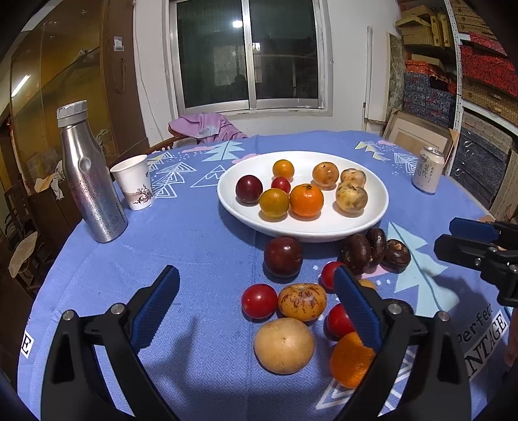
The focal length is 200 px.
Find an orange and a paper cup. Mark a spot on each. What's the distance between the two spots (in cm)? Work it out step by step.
Orange: pixel (306, 198), depth ≈ 23.7 cm
Paper cup: pixel (130, 173), depth ≈ 27.3 cm
Difference in the image plane ≈ 27.0 cm
Depth difference = 27.3 - 23.7 = 3.6 cm
Straight-line distance = √(difference in the image plane² + depth difference²) = √(27.0² + 3.6²) = 27.2 cm
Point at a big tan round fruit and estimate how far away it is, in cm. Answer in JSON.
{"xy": [283, 342], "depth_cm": 11.3}
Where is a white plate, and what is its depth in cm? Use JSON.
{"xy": [333, 225], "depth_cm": 23.9}
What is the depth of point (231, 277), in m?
0.198
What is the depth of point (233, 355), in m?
0.131
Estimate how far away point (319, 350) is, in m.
0.129
